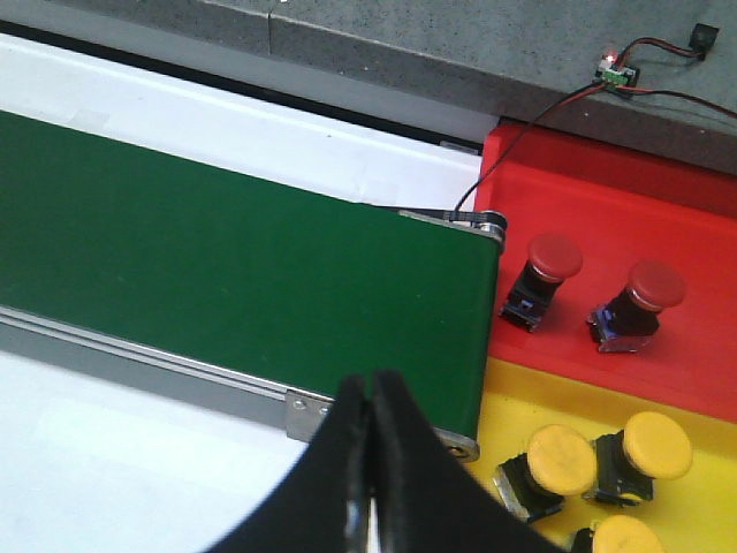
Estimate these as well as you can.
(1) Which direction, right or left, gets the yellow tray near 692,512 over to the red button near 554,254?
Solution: left
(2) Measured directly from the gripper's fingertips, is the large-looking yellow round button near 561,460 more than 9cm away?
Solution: yes
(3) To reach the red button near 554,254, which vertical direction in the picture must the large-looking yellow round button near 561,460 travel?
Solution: up
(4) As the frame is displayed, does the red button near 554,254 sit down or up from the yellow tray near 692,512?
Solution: up
